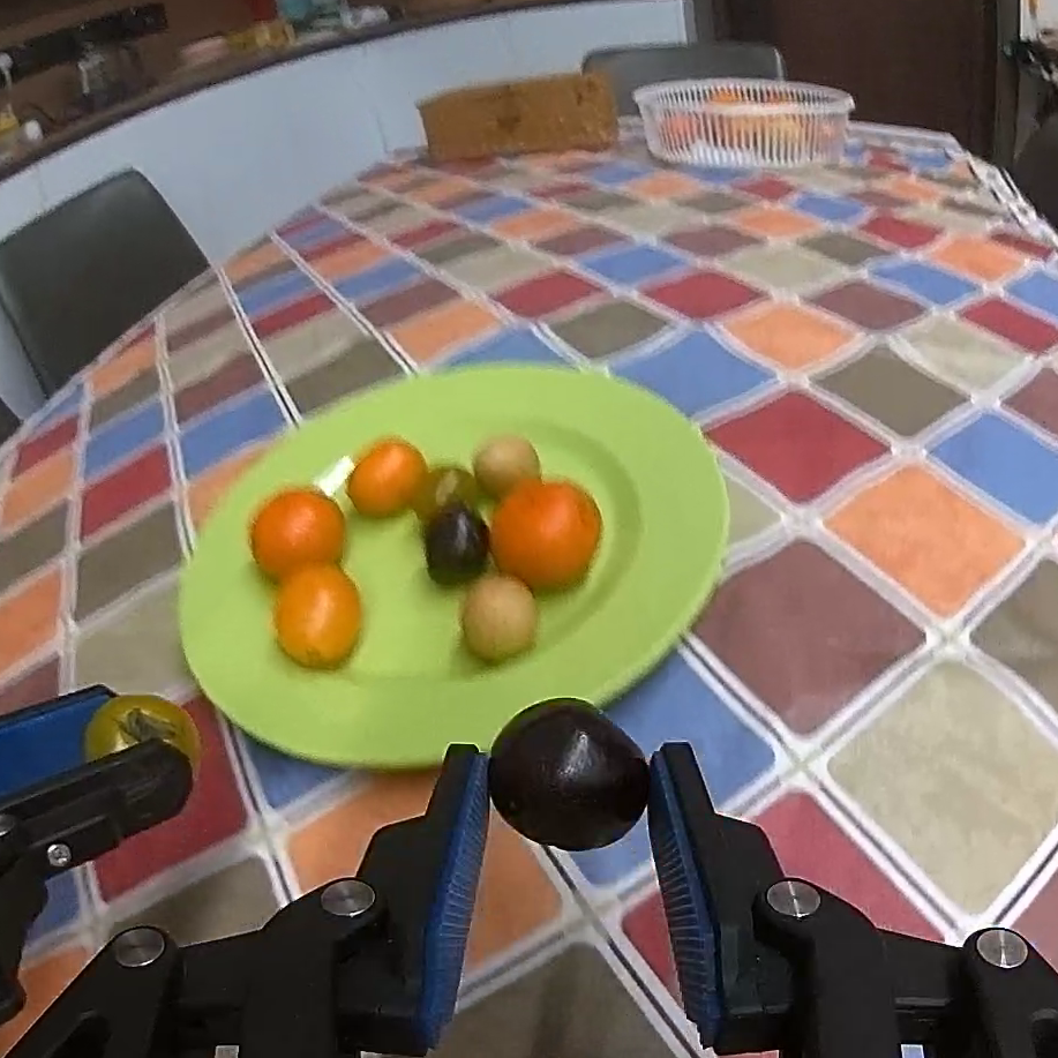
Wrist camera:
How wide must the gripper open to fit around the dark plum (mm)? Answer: I'd say 28 mm.
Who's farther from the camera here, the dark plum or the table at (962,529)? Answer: Probably the table.
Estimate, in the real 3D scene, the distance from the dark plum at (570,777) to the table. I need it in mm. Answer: They're about 218 mm apart.
